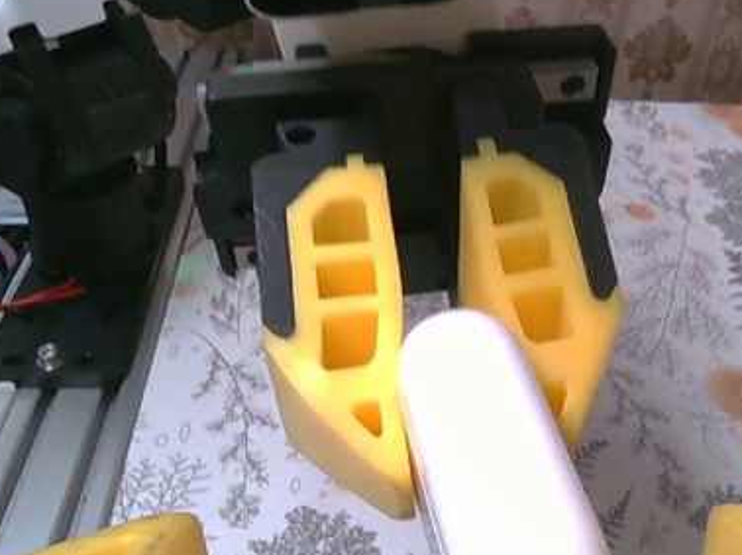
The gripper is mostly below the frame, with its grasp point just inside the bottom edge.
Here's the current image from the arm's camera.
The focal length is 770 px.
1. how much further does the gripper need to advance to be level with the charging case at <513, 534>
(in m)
0.010 m.
